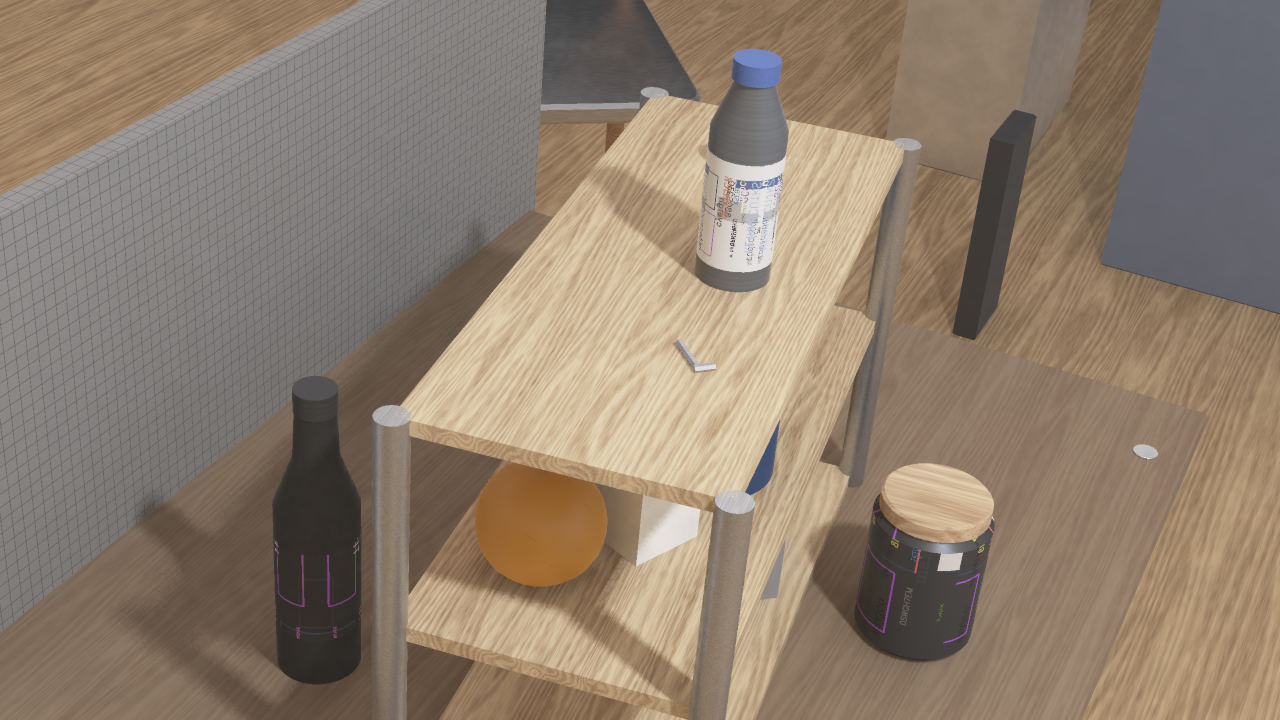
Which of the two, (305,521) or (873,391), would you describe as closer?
(305,521)

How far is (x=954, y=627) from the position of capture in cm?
138.7

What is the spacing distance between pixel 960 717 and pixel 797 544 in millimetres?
209

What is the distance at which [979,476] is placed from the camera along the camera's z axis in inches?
63.65

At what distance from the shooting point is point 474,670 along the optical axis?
52.76 inches

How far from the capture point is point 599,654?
113.5cm

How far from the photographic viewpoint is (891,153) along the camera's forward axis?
4.641ft

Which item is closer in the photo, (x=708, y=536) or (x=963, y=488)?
(x=708, y=536)

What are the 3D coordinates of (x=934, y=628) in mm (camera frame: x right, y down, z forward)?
(217, 198, 1381)

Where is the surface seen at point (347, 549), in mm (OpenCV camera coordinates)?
(-200, 129, 1281)

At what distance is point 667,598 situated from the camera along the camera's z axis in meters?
1.19

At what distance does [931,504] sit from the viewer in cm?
135.9

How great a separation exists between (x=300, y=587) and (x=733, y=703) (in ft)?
1.03

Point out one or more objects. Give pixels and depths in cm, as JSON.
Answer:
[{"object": "coin", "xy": [1145, 452], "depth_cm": 166.5}, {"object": "hex key", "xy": [692, 359], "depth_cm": 113.3}]

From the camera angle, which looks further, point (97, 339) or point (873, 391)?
point (873, 391)

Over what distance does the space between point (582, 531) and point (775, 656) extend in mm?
290

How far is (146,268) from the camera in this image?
1.38m

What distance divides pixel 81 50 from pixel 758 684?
9.056 ft
